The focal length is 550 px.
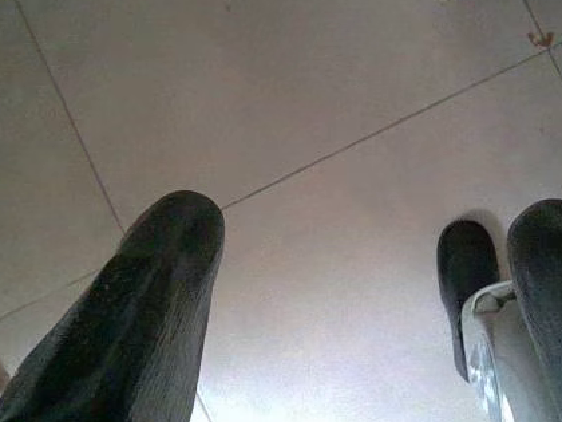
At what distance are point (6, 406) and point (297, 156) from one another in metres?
0.60

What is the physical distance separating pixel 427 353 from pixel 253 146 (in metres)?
0.32

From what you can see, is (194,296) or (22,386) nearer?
(22,386)

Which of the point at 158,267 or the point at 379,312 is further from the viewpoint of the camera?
the point at 379,312

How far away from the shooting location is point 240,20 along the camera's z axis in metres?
0.66

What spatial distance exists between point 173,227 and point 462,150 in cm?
58.1

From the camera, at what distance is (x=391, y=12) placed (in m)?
0.62

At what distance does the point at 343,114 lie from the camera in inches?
25.30

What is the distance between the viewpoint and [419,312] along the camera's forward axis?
25.06 inches

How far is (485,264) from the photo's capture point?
59.4 cm

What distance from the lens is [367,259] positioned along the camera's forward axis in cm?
64.6

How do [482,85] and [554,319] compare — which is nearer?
[554,319]

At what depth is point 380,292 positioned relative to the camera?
2.116ft

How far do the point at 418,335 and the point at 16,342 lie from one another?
53.0 cm

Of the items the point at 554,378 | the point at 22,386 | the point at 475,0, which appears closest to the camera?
the point at 22,386

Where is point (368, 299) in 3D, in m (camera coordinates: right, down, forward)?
(0.105, 0.106, 0.649)

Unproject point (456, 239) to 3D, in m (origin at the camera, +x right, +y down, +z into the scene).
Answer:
(0.202, 0.032, 0.612)

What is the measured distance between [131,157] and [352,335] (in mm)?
353

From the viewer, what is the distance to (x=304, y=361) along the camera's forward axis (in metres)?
0.67

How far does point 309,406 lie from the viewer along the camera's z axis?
673 mm

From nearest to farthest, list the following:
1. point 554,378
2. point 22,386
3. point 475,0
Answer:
point 22,386 < point 554,378 < point 475,0

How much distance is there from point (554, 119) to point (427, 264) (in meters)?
0.22

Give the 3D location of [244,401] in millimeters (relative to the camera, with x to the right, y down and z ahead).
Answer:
(-45, 237, 691)
